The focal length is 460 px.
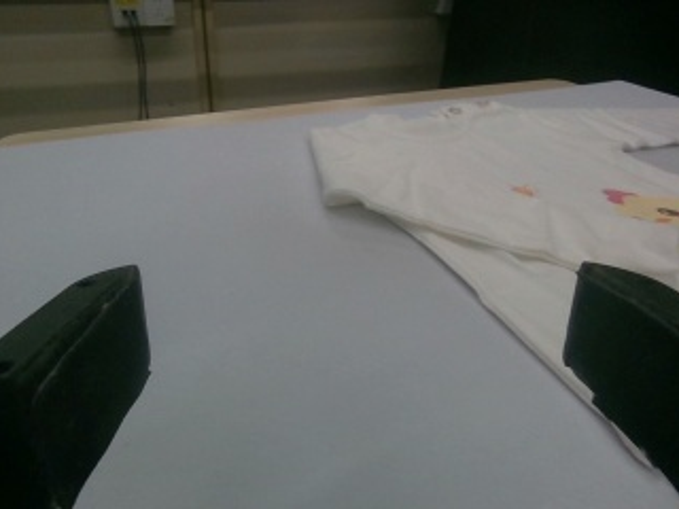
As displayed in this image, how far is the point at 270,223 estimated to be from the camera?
0.984 feet

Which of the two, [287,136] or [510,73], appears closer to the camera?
[287,136]

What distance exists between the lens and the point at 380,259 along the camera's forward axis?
0.275 metres

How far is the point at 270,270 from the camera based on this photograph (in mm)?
260

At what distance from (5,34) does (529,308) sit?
4.692ft

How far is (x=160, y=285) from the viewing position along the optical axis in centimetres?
24.2

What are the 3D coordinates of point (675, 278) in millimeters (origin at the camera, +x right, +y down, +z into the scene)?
(193, 14, 277)

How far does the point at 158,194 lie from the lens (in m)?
0.322

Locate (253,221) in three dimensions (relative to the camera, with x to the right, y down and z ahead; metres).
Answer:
(-0.057, -0.022, 0.300)

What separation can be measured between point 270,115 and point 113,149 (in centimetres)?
21.0

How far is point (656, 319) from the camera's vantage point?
0.247 feet

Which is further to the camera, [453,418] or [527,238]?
[527,238]

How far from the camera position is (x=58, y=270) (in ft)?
0.806

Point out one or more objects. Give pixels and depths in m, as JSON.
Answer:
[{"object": "shirt", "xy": [516, 181], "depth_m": 0.376}]

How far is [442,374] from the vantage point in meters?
0.207

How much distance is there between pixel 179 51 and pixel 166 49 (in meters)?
0.039

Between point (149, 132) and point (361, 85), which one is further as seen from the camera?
point (361, 85)

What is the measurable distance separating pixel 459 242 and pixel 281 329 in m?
0.131
